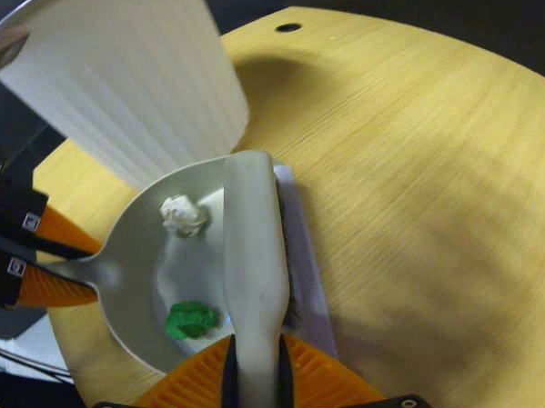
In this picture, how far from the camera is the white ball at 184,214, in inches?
Approximately 9.5 in

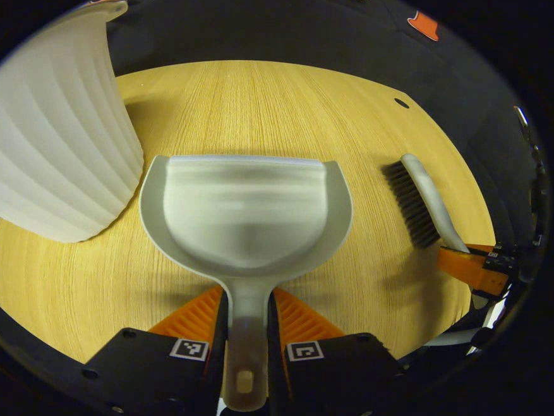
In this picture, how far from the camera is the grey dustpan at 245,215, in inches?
Approximately 6.4 in

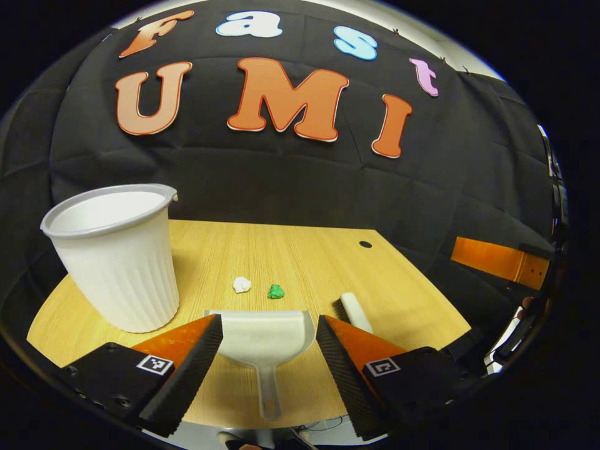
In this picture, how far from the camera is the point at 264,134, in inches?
Approximately 20.8 in

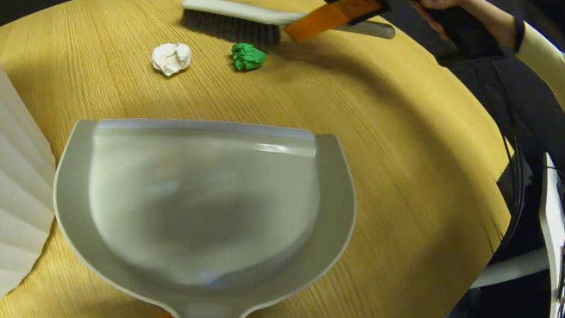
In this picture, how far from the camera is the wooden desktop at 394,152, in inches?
Approximately 9.3 in

